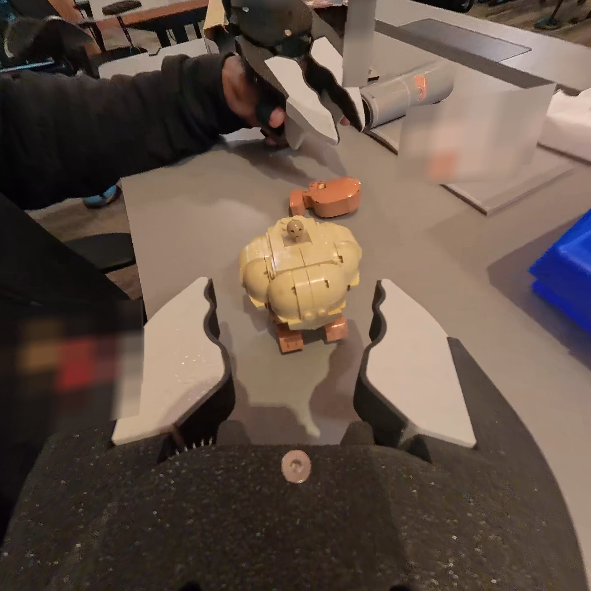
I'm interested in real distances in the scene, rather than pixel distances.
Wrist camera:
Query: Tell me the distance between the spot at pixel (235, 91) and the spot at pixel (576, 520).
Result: roughly 430mm
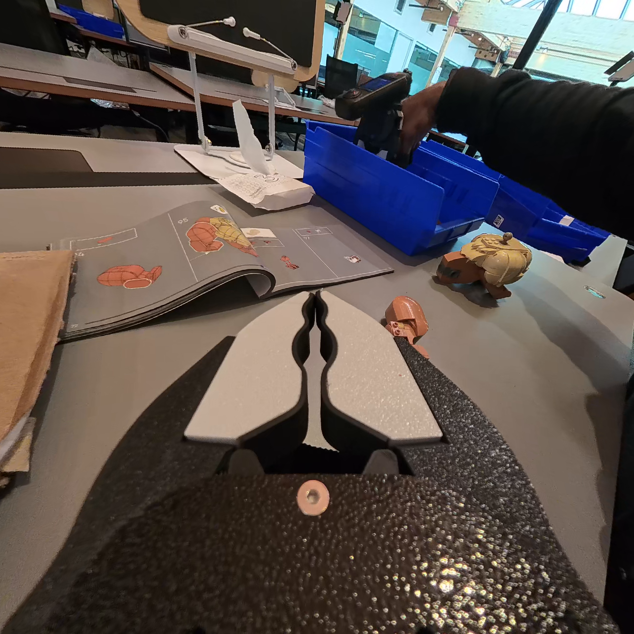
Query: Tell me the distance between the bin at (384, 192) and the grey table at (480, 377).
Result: roughly 283mm
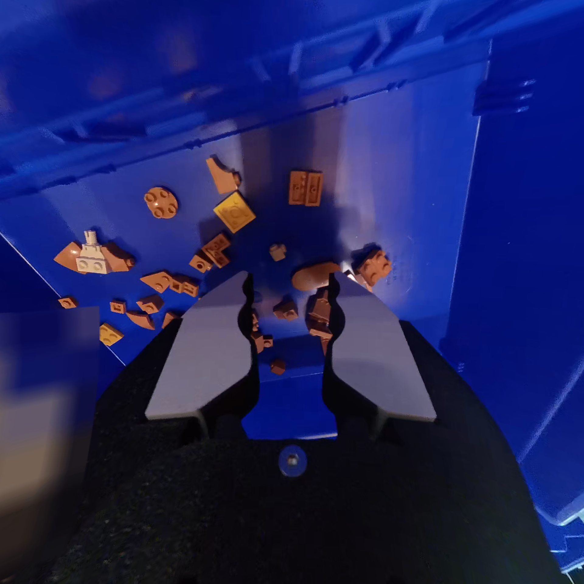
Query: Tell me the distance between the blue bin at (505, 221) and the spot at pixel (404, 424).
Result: roughly 108mm
